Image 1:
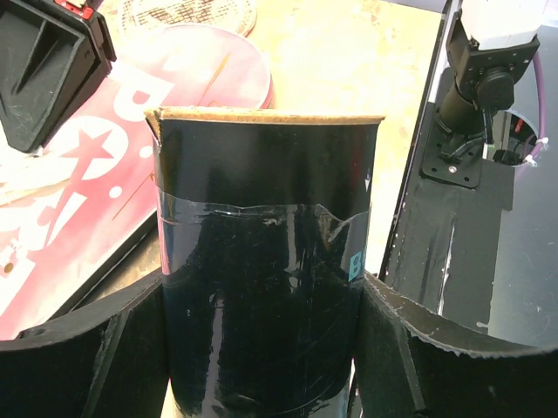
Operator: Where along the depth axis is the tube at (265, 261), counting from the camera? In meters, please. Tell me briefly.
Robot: That's 0.085m.
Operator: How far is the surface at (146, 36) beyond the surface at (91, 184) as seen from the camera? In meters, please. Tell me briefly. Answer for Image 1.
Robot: Around 0.097m, I think.
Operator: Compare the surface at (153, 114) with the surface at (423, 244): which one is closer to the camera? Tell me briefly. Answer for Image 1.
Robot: The surface at (153, 114) is closer.
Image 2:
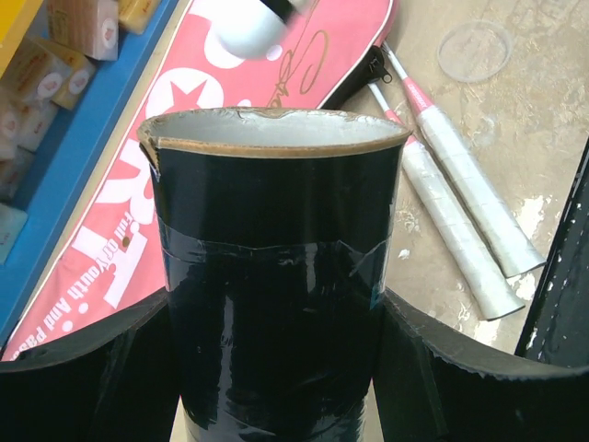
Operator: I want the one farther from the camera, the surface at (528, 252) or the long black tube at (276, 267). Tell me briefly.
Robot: The surface at (528, 252) is further away.
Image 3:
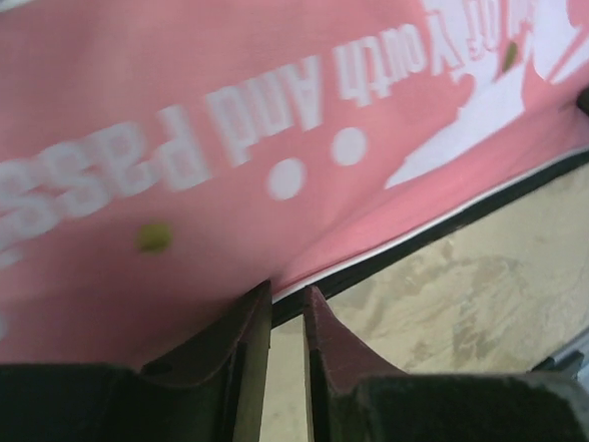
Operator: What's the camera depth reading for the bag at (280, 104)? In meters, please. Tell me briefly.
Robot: 0.132m, roughly.
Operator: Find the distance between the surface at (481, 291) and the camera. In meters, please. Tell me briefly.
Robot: It's about 0.283m away.
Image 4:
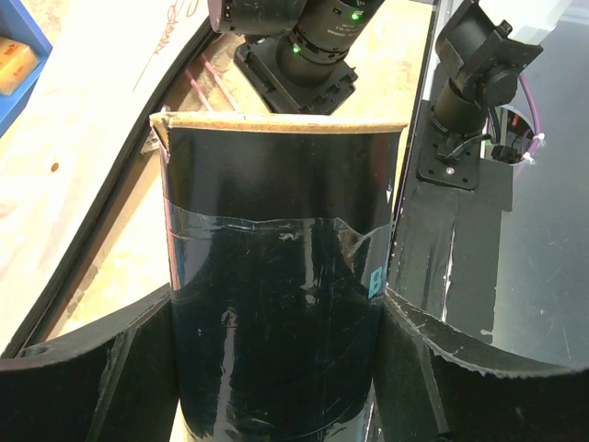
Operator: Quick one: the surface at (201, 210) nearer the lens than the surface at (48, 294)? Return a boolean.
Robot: True
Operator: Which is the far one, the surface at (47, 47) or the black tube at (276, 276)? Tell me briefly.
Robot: Probably the surface at (47, 47).
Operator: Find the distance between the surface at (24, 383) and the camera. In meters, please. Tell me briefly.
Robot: Depth: 0.040m.
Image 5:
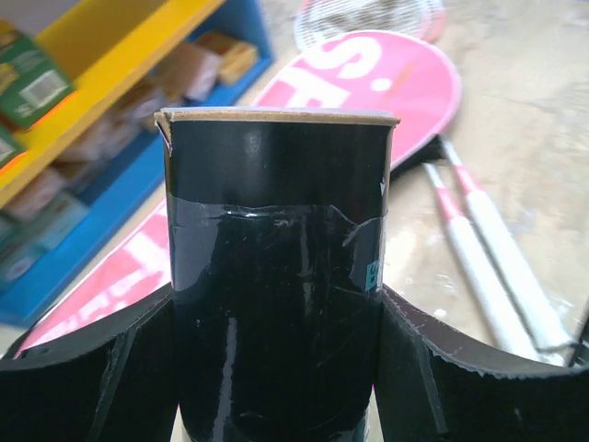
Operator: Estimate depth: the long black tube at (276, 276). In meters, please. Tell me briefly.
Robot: That's 0.084m.
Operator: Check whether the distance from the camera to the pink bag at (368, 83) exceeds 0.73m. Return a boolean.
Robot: False
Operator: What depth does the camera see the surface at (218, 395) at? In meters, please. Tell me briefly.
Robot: Somewhere near 0.095m.
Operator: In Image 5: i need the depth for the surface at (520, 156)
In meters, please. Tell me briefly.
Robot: I'd say 0.415m.
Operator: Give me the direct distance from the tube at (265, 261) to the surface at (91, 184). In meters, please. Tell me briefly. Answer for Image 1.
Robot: About 0.396m.
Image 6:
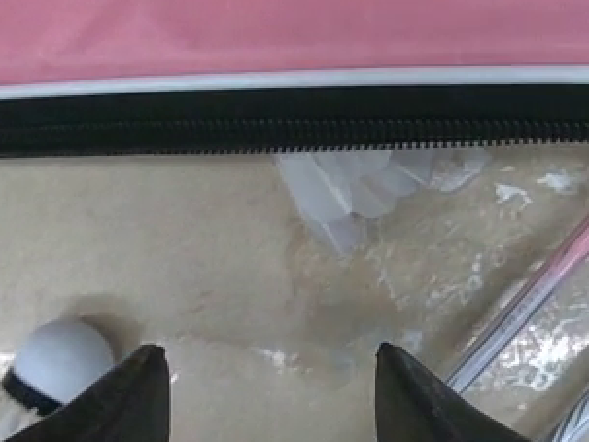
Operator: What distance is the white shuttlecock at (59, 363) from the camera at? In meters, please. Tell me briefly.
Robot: Roughly 0.194m.
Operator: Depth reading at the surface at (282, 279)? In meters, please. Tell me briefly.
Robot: I'd estimate 0.208m.
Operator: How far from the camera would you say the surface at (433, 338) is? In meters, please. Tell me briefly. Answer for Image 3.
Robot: 0.266m, roughly.
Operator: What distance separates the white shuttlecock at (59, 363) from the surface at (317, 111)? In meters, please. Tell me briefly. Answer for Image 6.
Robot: It's about 0.102m.
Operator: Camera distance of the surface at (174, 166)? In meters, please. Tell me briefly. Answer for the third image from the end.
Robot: Around 0.083m.
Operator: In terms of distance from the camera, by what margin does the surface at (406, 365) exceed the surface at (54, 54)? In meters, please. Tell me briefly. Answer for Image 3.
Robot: 0.160m farther.
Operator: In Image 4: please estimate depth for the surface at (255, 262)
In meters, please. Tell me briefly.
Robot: Roughly 0.083m.
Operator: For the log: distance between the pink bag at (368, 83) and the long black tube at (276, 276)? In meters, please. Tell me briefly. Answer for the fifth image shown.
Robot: It's about 0.442m.
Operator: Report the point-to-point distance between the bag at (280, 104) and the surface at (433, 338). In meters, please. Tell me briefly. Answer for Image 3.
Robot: 0.207m
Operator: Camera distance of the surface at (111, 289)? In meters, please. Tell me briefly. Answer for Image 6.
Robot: It's about 0.213m away.
